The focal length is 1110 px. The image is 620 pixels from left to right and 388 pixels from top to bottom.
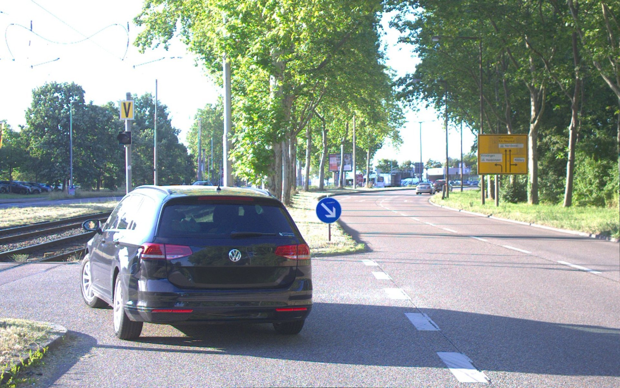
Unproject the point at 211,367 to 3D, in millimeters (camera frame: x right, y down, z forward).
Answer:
(-795, 1452, 9133)

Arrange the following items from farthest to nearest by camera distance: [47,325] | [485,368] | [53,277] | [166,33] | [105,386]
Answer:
1. [166,33]
2. [53,277]
3. [47,325]
4. [485,368]
5. [105,386]

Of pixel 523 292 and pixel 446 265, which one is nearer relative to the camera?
pixel 523 292

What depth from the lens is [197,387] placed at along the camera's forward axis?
827 cm

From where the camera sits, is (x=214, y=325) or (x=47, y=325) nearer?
(x=214, y=325)

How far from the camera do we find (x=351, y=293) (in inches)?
606

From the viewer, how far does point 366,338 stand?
1086 centimetres

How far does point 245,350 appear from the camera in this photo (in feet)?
32.5

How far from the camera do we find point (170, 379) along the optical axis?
8.88m

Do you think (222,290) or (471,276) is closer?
(222,290)

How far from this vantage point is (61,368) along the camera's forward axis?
29.6ft

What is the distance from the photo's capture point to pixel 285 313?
951 centimetres

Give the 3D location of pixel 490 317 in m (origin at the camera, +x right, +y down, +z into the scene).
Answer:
(2.10, 1.46, 12.75)

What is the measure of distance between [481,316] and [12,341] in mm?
5627

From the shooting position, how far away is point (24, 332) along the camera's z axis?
9.99m

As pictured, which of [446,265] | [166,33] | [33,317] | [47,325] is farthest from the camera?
[166,33]

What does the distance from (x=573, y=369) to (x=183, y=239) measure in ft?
11.3

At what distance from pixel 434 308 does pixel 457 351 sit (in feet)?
11.1

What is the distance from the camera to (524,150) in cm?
6223

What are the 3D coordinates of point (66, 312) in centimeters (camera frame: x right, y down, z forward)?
(-279, 140, 1279)

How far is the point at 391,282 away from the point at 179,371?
27.6 feet

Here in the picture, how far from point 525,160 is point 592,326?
168ft

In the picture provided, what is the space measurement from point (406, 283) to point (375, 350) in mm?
6821
